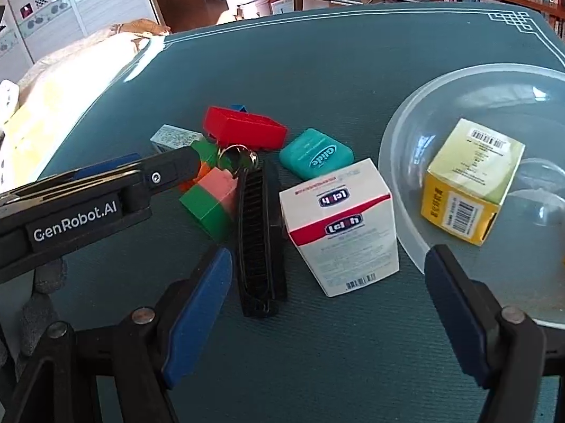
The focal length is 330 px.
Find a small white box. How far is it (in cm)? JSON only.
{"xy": [338, 217], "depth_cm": 13.1}
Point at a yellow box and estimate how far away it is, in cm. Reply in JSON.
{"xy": [470, 174], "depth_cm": 15.7}
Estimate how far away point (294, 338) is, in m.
0.163
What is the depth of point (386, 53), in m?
0.364
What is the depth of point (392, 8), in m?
0.476
